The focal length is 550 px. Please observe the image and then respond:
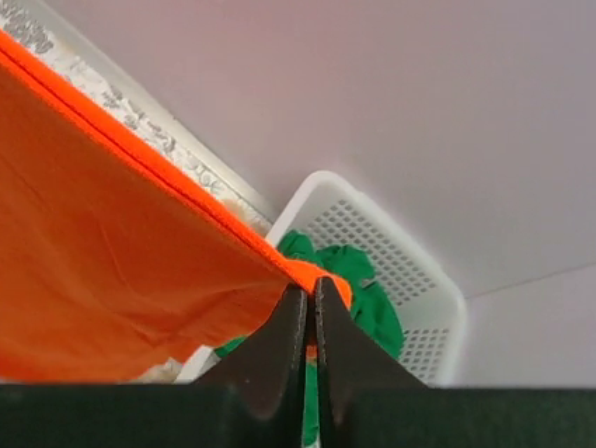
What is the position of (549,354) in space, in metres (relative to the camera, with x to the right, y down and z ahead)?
(0.247, 0.128, 0.532)

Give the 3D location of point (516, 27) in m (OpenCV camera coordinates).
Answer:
(0.171, -0.153, 0.419)

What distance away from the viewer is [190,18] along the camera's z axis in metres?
0.55

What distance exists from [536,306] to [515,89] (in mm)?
251

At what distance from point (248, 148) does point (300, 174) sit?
0.07m

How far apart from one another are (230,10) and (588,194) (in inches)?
14.90

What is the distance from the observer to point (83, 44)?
0.62 meters

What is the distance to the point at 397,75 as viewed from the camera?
49.7 centimetres

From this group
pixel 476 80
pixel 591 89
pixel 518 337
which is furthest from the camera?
pixel 518 337

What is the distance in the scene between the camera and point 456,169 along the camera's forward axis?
0.55 m

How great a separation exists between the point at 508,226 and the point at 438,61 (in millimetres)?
203

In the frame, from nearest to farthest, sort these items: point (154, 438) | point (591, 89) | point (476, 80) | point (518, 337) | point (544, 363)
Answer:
point (154, 438) < point (591, 89) < point (476, 80) < point (544, 363) < point (518, 337)

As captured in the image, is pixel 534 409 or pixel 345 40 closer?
pixel 534 409

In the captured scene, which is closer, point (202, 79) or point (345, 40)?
point (345, 40)

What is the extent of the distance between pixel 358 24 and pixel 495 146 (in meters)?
0.17

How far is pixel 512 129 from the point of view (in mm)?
486

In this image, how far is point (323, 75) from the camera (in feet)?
1.75

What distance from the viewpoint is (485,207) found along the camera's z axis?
0.56 m

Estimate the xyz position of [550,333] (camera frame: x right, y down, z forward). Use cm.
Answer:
(25.5, 11.0, 54.7)

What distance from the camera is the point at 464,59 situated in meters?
0.46

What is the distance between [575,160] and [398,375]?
0.47m

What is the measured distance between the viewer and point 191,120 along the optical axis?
0.66 metres

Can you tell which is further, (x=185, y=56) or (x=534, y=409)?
(x=185, y=56)
